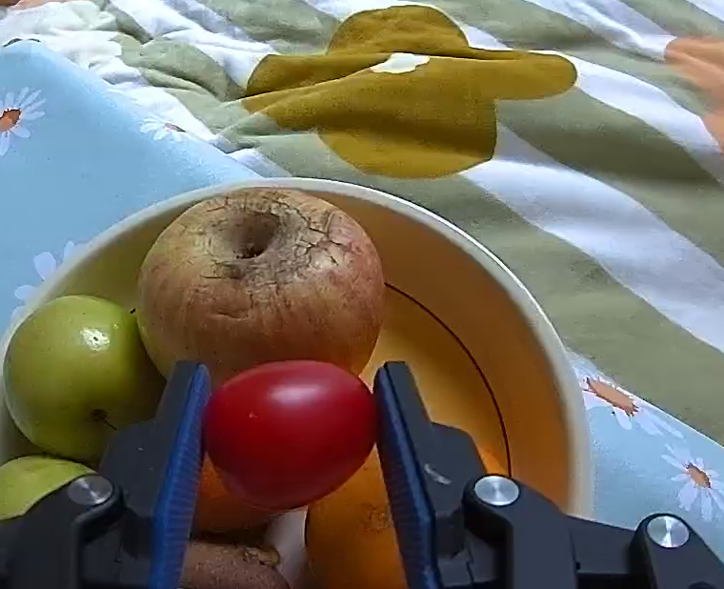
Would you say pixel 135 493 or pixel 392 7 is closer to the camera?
pixel 135 493

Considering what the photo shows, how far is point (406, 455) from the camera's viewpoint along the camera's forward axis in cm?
9.6

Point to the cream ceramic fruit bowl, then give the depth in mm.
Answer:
[553,394], 164 mm

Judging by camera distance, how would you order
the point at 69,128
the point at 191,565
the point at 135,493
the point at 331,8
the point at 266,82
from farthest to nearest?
the point at 331,8 > the point at 266,82 > the point at 69,128 > the point at 191,565 > the point at 135,493

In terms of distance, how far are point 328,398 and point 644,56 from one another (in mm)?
565

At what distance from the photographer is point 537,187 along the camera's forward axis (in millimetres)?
446

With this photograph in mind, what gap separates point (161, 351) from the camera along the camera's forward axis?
0.506 feet

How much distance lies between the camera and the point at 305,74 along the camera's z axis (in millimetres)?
542

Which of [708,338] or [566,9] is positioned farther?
[566,9]

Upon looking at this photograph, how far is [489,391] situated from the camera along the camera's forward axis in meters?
0.189

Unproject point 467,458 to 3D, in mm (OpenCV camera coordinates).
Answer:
(18, 28, 95)

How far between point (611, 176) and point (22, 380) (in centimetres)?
44.0

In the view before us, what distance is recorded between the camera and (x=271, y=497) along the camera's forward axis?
11.0 centimetres

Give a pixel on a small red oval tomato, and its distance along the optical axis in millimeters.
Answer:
[291, 434], 107 millimeters

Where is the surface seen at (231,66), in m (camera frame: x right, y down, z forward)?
(-0.132, -0.235, 0.560)

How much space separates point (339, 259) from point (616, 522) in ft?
0.425

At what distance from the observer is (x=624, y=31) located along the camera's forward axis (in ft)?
1.740

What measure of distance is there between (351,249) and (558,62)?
1.385 ft

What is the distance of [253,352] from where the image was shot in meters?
0.143
